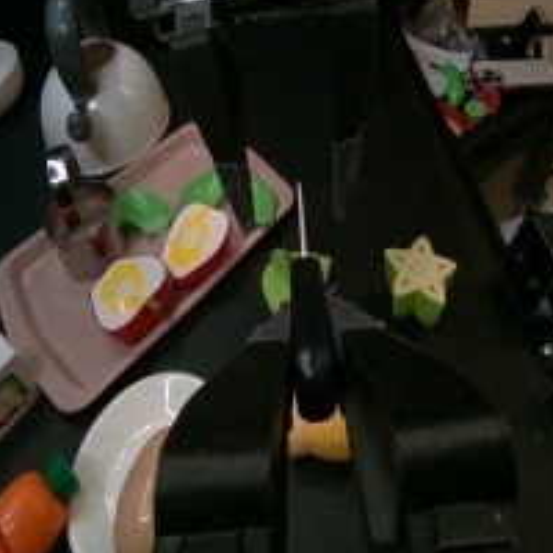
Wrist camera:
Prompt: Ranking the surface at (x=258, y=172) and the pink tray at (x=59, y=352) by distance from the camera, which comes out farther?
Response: The surface at (x=258, y=172).

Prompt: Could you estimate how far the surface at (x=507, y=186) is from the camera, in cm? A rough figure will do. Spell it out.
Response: Eighty centimetres.

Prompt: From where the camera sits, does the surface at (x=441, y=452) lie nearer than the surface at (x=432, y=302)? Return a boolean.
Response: True

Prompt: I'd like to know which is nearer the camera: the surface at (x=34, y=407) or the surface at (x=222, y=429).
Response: The surface at (x=222, y=429).

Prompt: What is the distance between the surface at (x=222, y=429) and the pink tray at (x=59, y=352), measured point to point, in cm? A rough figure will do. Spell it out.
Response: Twenty-eight centimetres.

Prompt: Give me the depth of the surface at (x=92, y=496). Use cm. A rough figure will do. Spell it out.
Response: Twenty-five centimetres.

